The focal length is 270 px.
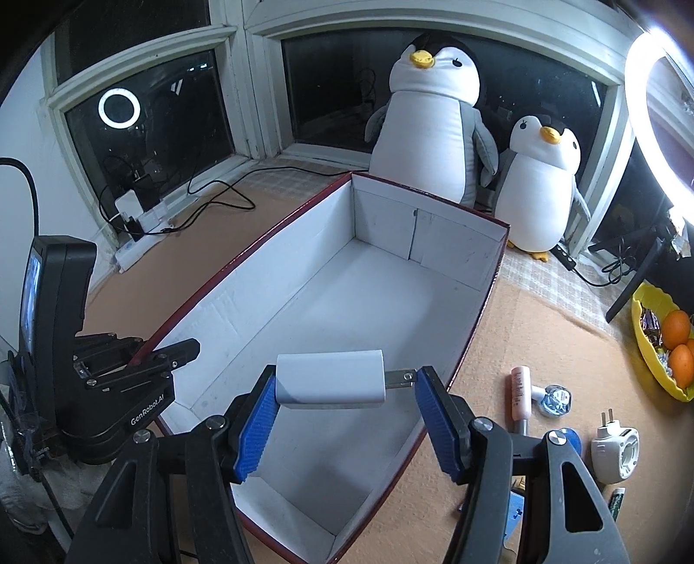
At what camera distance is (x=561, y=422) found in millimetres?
198

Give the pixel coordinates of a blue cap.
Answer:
(574, 438)

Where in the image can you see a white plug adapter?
(615, 447)

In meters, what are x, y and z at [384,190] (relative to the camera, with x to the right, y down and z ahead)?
(0.040, -0.126, 0.284)

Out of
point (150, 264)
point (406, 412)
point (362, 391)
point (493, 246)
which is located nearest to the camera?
point (362, 391)

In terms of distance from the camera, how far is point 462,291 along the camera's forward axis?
0.31 meters

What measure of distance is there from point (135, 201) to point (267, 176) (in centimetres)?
29.2

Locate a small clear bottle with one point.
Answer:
(554, 397)

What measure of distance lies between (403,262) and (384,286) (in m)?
0.05

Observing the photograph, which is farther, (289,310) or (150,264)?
(150,264)

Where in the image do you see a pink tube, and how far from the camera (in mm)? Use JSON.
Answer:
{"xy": [519, 392], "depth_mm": 211}

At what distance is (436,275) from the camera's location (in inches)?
12.78

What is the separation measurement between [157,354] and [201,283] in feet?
0.65

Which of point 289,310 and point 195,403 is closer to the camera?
point 195,403

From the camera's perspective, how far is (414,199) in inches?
10.60

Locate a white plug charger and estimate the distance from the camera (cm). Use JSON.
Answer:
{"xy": [331, 383], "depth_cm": 10.7}

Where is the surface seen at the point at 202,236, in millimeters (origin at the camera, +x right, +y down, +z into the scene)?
(-251, -112, 405)

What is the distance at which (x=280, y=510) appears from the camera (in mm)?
149

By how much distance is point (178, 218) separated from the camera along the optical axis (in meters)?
0.45

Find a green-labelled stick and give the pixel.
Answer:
(615, 503)

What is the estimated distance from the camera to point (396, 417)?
22.4 cm

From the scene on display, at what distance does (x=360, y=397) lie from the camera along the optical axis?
0.344 feet

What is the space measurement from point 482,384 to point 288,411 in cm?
19.2
